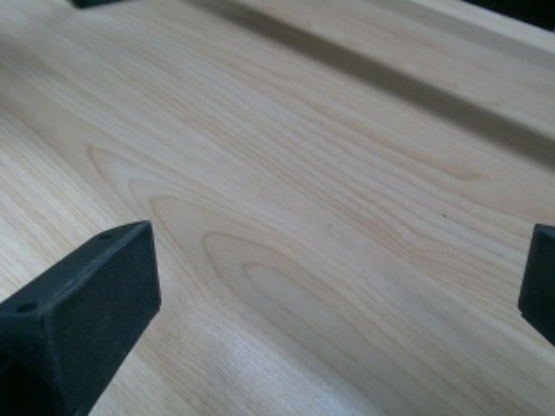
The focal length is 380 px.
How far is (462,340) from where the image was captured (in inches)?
5.00

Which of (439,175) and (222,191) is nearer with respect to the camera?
(222,191)

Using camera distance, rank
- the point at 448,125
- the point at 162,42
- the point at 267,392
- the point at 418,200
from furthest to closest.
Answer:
the point at 162,42 > the point at 448,125 > the point at 418,200 > the point at 267,392

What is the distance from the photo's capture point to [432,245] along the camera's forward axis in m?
0.157

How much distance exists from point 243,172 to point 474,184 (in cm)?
11.9

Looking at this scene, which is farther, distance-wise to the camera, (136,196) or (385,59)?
(385,59)

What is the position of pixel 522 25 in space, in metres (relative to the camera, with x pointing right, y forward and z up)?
(0.271, 0.394, 0.202)

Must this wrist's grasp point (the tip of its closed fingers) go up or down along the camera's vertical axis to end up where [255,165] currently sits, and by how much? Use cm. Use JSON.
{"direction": "up", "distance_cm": 2.7}

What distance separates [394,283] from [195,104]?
14.5 centimetres

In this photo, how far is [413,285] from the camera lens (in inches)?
5.58

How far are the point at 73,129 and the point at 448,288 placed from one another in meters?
0.184

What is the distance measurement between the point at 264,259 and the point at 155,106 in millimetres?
116

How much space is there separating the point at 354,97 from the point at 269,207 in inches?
4.55

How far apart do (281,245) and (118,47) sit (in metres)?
0.190

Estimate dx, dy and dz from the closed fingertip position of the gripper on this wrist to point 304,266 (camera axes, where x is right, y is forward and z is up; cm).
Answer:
(-0.7, 3.2, -1.6)

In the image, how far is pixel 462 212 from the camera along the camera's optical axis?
0.173 meters

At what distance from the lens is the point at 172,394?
10.8 cm

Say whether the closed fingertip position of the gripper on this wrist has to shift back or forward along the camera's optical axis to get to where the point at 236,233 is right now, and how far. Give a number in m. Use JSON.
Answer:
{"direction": "forward", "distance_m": 0.040}

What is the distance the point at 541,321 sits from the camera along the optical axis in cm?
8.2

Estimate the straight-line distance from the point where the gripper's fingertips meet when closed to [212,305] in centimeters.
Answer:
5.0

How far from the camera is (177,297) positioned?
13.0cm

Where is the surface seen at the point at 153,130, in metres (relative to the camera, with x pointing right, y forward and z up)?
(-0.062, 0.194, 0.039)

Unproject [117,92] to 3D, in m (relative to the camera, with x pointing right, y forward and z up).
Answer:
(-0.088, 0.214, 0.064)

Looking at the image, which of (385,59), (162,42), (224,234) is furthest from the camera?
(385,59)

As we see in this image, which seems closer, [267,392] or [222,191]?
[267,392]

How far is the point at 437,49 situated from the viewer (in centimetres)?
31.3

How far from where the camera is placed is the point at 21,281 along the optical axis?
0.423ft
